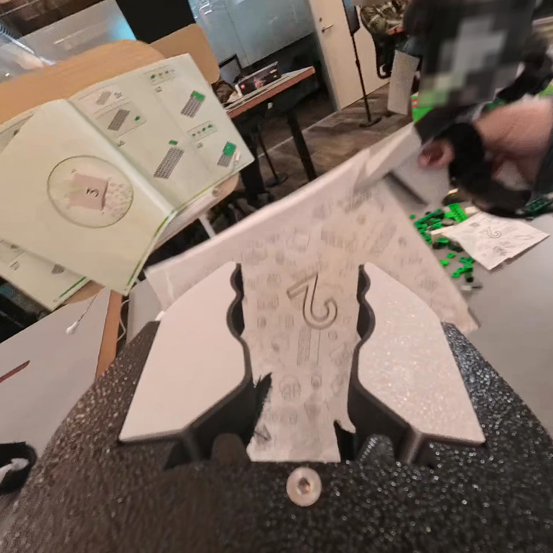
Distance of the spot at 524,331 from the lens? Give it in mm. 271 mm
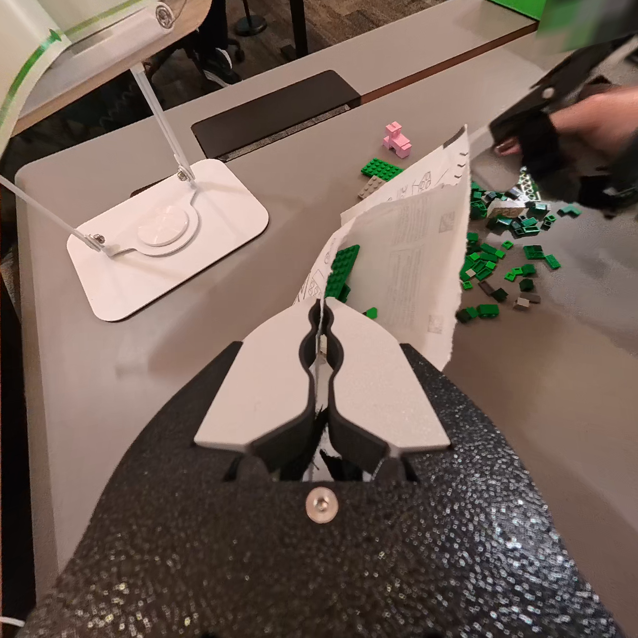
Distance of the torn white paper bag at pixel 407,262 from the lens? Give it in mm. 143 mm
